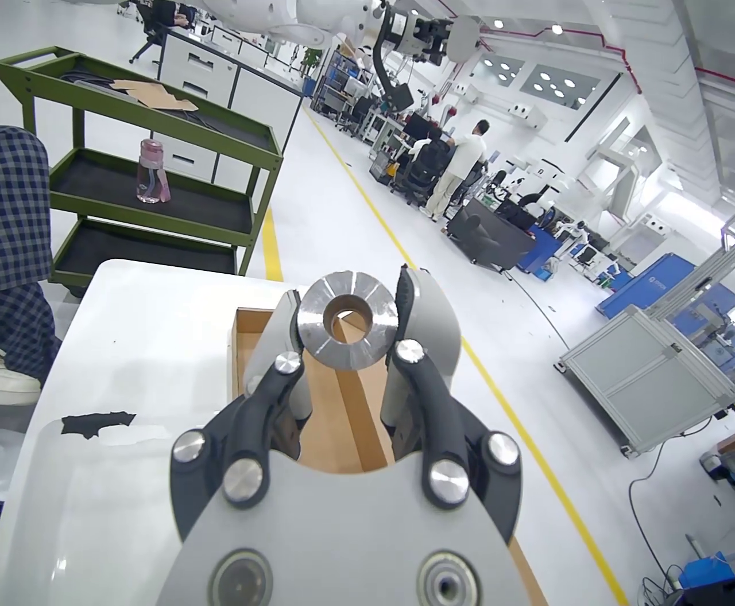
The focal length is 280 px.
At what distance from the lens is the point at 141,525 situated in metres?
0.294

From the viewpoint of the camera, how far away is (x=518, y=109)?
16.347ft

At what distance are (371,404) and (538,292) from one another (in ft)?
12.800

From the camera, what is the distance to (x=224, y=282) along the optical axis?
61.3cm

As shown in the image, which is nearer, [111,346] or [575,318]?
[111,346]

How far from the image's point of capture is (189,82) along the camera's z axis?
4.293 ft

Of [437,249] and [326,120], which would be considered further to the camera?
[326,120]

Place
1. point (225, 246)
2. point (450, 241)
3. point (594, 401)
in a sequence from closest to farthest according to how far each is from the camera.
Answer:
point (225, 246), point (594, 401), point (450, 241)

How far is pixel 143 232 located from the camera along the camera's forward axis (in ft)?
3.652

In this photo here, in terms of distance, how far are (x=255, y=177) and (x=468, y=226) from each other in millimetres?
2877

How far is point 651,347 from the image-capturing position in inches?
69.15

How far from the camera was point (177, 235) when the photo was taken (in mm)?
1185

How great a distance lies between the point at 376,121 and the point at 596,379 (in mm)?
5278

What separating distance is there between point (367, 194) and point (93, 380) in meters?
3.290

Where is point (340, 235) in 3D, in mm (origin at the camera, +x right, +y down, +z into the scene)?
(-179, -465, 2278)

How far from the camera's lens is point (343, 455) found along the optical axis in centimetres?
45.8

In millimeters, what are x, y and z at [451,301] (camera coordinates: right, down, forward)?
(758, 83, 2324)
